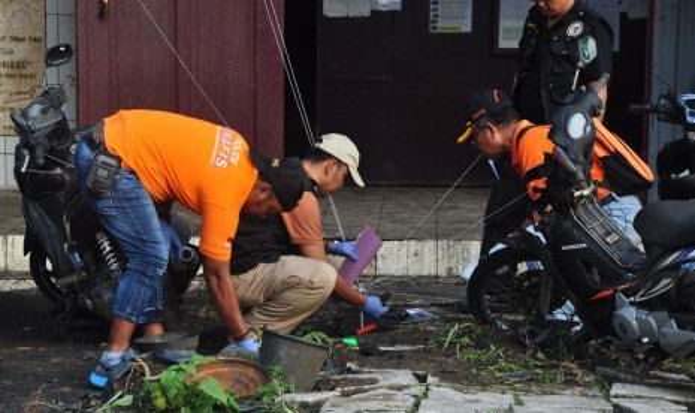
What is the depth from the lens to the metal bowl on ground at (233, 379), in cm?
545.7
